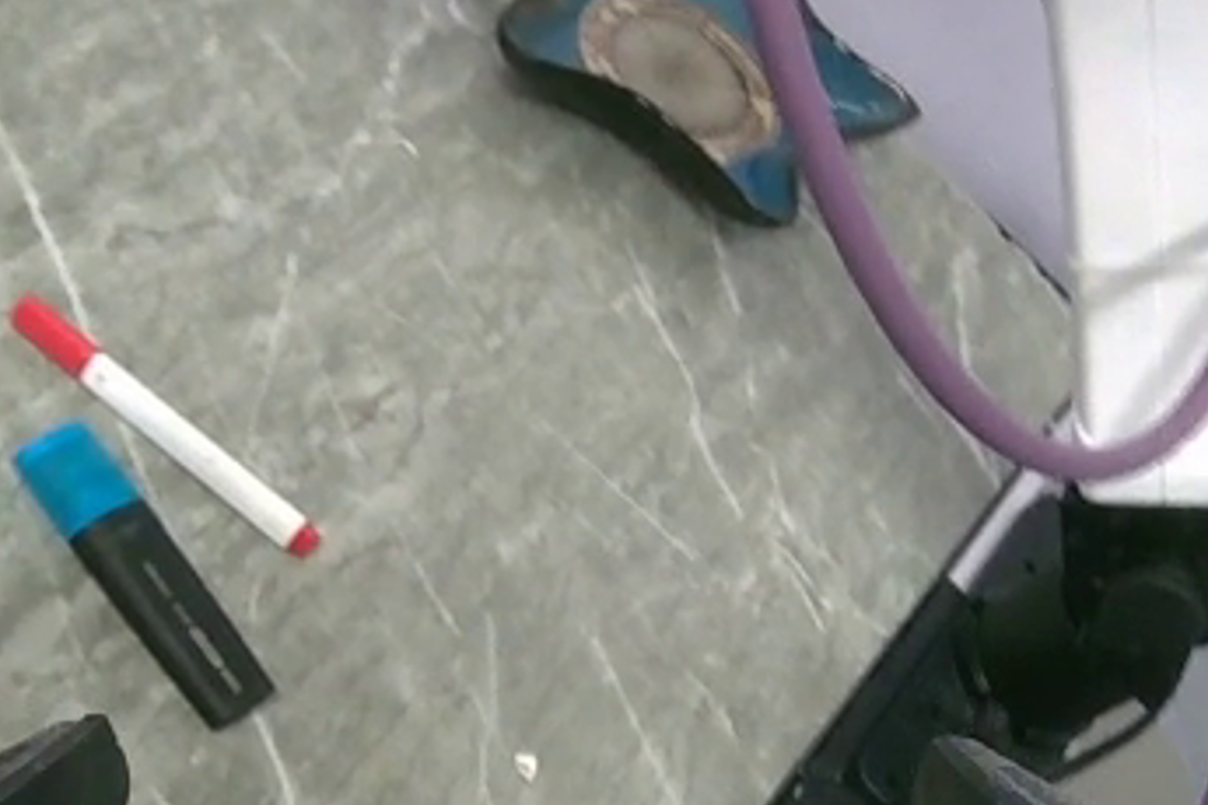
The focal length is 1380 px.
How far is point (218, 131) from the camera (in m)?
0.517
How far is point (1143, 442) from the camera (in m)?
0.409
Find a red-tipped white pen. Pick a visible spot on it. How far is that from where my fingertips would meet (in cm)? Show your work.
Where the fingertips would meet: at (518, 763), depth ~ 14.9 cm
Red-tipped white pen: at (155, 425), depth ~ 44.5 cm
Ahead = object depth - fingertip depth = 44.5 - 14.9 = 29.6 cm
Right of the fingertips ~ -13.0 cm
Down from the fingertips ~ -7.5 cm
Straight-line distance = sqrt(ahead**2 + right**2 + down**2) = sqrt(29.6**2 + (-13.0)**2 + (-7.5)**2) = 33.2 cm
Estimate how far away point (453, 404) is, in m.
0.509
